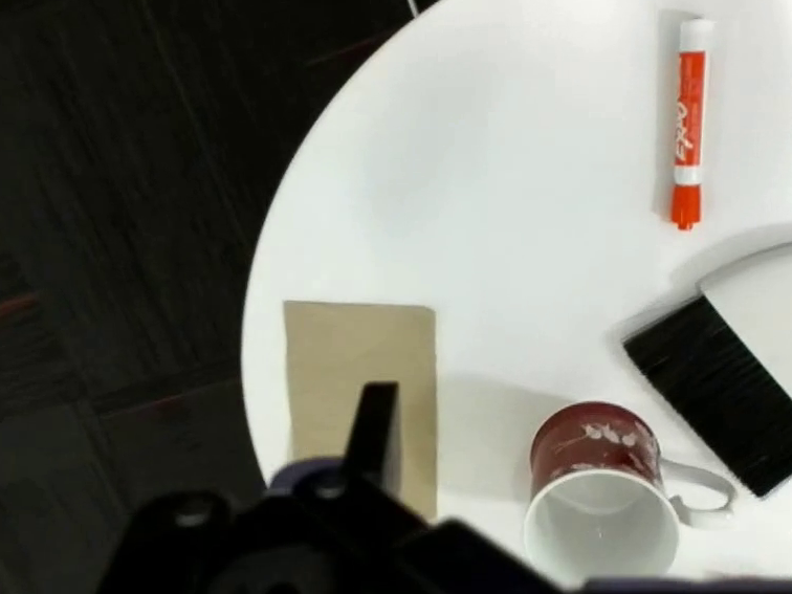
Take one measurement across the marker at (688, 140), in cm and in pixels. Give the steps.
True span ≈ 12.0 cm
Endpoints: (684, 230), (695, 19)
Span in the image = sqrt((695 - 684)^2 + (230 - 19)^2) = 211 px
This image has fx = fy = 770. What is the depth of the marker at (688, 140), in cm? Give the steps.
Depth = focal length * true span / span in the image = 770 * 12.0 / 211 = 43.8 cm
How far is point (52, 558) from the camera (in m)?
1.641
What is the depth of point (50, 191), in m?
1.295
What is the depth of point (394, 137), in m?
0.481
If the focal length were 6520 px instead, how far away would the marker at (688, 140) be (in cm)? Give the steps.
Depth = focal length * true span / span in the image = 6520 * 12.0 / 211 = 370.8 cm
